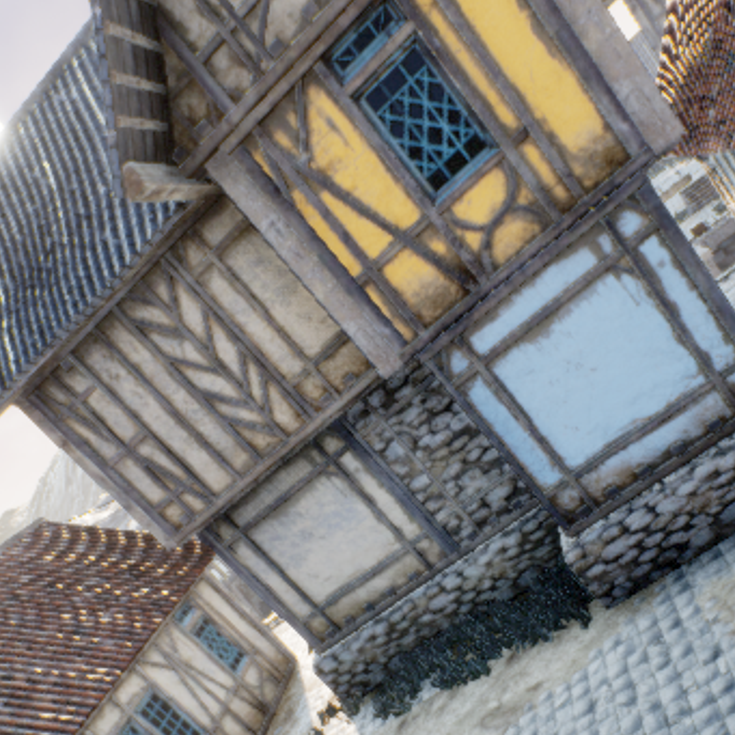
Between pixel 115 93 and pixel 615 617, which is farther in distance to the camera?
pixel 615 617

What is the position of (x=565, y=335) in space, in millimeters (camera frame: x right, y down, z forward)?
(2249, -323, 7754)

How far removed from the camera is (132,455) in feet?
33.3

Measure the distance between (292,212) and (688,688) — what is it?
255 inches

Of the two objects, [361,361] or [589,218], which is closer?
[589,218]

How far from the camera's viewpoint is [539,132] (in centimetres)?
741

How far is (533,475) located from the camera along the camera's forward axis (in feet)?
26.8

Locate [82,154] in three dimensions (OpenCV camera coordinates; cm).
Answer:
(-378, -274, 1048)

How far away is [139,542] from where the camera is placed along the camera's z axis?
51.0ft

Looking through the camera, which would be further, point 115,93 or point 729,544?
point 729,544

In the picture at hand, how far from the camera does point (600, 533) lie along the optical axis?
795cm

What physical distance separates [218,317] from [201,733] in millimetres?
7424

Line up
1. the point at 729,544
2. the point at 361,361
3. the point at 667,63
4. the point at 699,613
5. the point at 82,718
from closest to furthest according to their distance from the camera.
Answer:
the point at 699,613 < the point at 729,544 < the point at 361,361 < the point at 82,718 < the point at 667,63

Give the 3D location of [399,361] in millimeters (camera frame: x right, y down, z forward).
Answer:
(408, -20, 8255)

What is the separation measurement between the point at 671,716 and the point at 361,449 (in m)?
5.59

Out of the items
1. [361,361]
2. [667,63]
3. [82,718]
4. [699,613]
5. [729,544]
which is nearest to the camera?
[699,613]

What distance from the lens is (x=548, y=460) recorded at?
26.6 feet

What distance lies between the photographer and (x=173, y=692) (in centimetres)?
1179

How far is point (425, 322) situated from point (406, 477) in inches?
117

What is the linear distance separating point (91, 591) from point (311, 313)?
8153 mm

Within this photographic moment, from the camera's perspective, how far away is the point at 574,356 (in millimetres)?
7789

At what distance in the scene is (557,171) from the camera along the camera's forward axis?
748 centimetres

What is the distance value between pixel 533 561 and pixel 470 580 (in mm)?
1015
